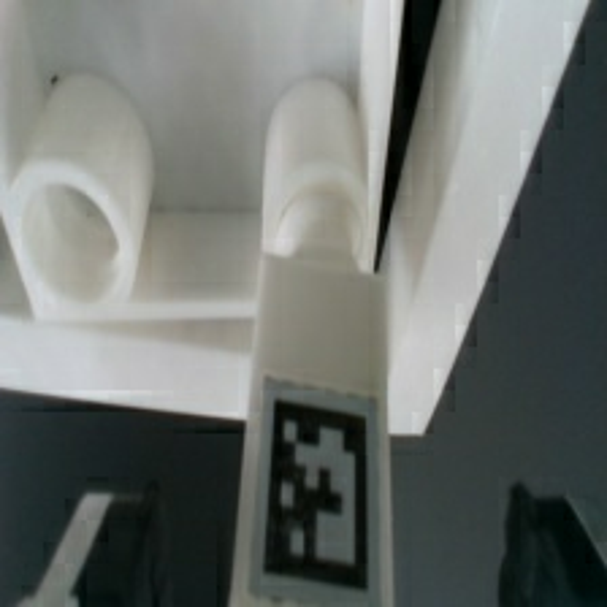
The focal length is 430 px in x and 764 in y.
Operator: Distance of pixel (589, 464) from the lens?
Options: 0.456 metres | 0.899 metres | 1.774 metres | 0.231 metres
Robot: 0.231 metres
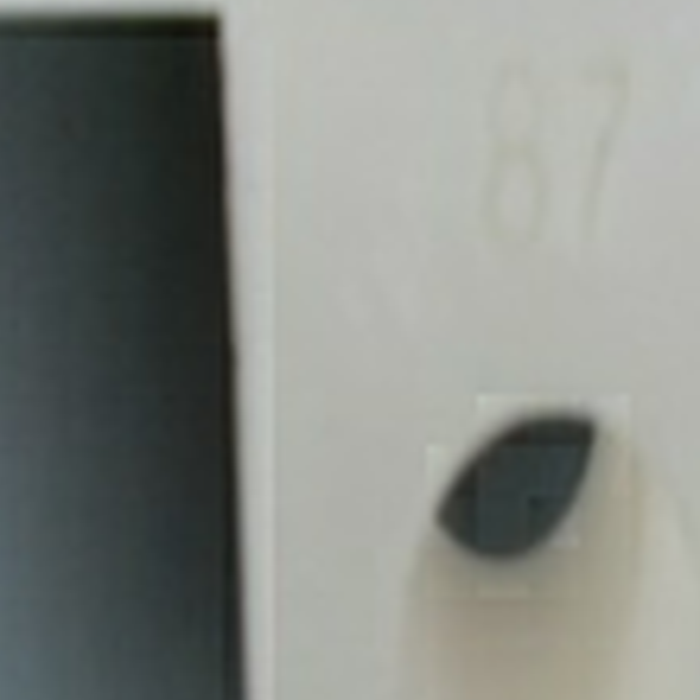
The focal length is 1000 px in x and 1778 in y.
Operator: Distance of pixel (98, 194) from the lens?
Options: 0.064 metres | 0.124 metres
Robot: 0.124 metres
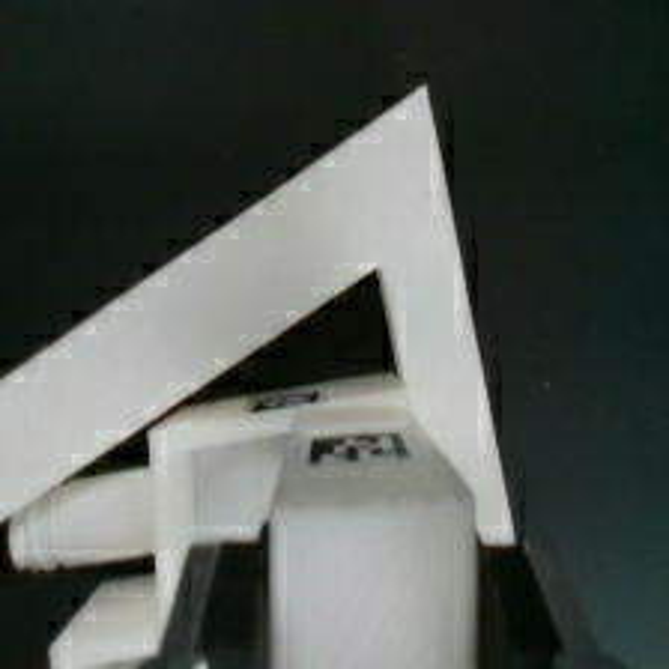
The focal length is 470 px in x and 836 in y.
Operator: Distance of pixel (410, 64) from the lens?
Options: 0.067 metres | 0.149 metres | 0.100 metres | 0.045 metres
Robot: 0.149 metres
